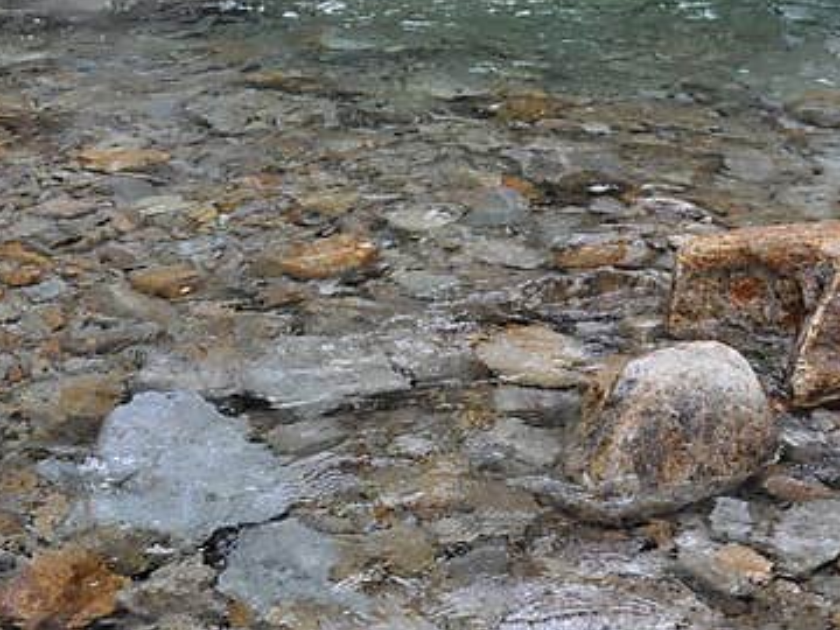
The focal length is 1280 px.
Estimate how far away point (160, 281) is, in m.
3.305
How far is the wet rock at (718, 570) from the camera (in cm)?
212.7
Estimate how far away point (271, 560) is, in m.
2.160
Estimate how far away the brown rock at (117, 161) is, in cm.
419.9
